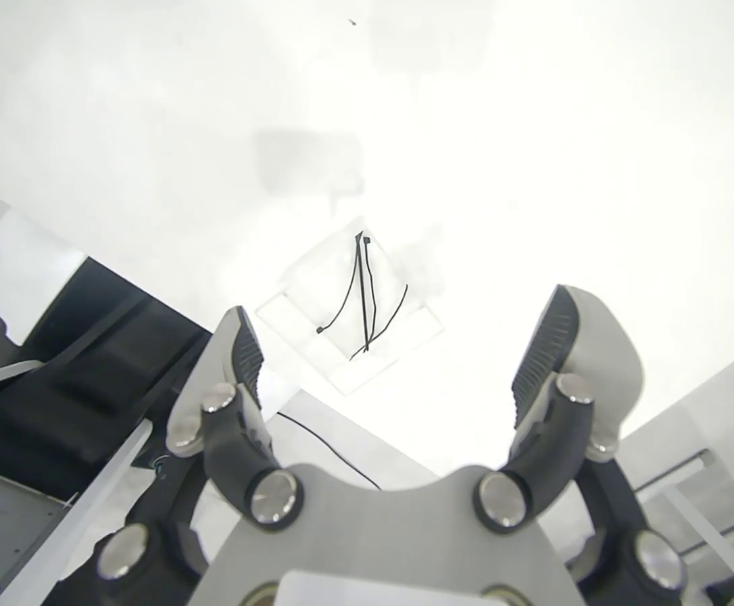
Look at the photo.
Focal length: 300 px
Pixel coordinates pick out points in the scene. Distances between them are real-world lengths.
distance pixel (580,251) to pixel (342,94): 21 centimetres
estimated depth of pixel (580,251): 22 centimetres
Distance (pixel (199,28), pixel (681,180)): 33 centimetres
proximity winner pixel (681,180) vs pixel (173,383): Pixel (681,180)
